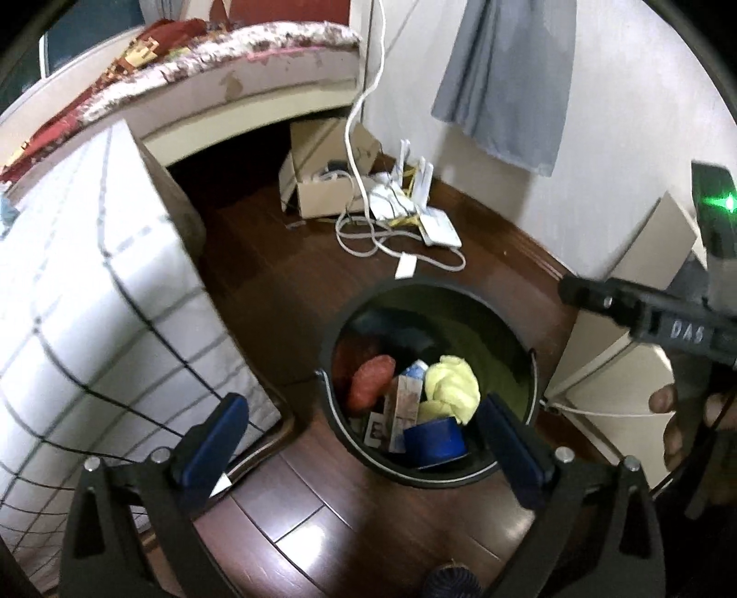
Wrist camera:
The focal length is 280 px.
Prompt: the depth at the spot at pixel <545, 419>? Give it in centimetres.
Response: approx. 48.0 centimetres

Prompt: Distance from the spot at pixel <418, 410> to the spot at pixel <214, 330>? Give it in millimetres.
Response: approx. 309 millimetres

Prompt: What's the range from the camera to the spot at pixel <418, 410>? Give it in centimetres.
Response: approx. 37.0 centimetres

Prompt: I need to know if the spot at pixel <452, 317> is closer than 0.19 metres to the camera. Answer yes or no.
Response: no

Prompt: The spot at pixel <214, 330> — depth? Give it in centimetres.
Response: approx. 13.6 centimetres

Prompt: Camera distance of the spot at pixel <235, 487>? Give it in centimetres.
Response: approx. 38.2 centimetres

